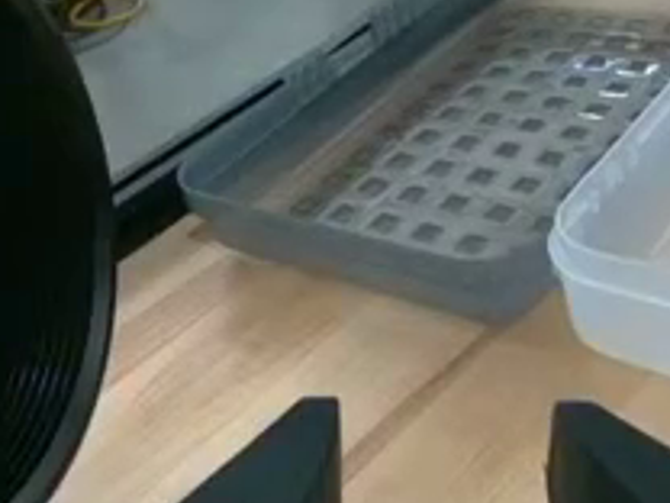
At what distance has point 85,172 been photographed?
0.712 feet

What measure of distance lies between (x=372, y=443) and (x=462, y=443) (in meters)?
0.023

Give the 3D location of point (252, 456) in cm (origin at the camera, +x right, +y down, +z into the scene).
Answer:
(-0.7, 1.8, 9.1)

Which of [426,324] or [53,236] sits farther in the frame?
[426,324]

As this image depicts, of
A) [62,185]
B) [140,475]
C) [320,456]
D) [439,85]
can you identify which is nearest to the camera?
[320,456]

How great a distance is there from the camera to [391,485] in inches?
9.70

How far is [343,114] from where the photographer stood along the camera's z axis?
1.281 ft

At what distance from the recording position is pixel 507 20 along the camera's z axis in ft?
1.354

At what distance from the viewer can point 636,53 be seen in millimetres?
365

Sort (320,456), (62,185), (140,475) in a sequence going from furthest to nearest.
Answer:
(140,475)
(62,185)
(320,456)

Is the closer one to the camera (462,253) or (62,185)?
(62,185)

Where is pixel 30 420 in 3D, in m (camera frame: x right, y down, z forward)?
(-0.061, 0.034, 0.209)

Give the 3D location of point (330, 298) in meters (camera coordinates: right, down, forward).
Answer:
(-0.001, 0.014, 0.308)

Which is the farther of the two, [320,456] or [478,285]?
[478,285]

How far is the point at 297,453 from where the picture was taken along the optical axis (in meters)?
0.091

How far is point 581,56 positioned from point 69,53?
218mm

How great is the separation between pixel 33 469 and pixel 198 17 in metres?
2.252

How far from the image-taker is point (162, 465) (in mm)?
273

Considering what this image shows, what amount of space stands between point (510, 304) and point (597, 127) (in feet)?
0.280

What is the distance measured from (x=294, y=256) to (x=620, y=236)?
0.325 ft

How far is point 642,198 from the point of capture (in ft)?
0.940

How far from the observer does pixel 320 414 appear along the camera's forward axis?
102 mm

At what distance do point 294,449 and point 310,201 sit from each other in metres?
0.265
